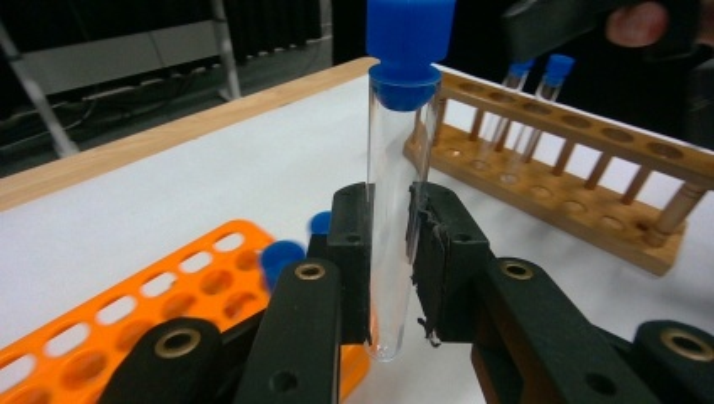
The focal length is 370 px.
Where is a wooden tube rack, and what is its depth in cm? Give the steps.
Position in the image: (635, 231)
Edge pixels: (543, 220), (585, 115)
Size in pixels = √((585 - 543)² + (220 - 115)²) = 113 px
Real size ≈ 9.1 cm
Depth = focal length × real size / size in pixels = 370 × 9.1 / 113 = 29.8 cm
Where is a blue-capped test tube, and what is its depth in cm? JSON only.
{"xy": [408, 22], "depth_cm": 5.3}
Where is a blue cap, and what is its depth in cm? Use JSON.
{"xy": [283, 251], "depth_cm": 12.2}
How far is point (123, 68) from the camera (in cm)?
149.0
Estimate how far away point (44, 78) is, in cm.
132.0
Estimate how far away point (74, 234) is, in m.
0.290
